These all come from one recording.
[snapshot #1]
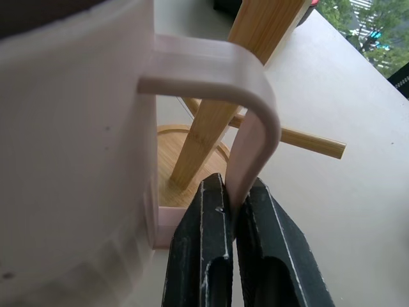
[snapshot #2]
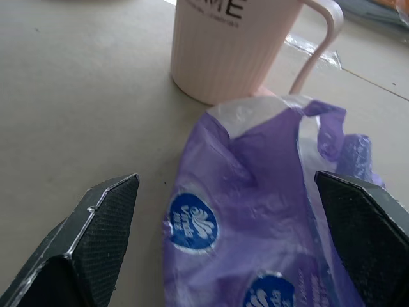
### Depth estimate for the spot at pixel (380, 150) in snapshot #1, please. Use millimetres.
371 millimeters

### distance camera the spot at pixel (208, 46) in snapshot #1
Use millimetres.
63 millimeters

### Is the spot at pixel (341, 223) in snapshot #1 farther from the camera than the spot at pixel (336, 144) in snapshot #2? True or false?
true

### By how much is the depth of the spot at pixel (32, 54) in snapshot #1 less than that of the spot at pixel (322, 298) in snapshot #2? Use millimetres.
43 millimeters

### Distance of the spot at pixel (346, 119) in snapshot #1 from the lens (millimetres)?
385 millimeters

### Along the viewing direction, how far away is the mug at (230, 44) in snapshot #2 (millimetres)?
152 millimeters

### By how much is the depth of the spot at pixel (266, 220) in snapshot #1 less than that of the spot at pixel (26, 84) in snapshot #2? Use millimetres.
108 millimeters

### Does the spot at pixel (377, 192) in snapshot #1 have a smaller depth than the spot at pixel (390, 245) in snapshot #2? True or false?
false

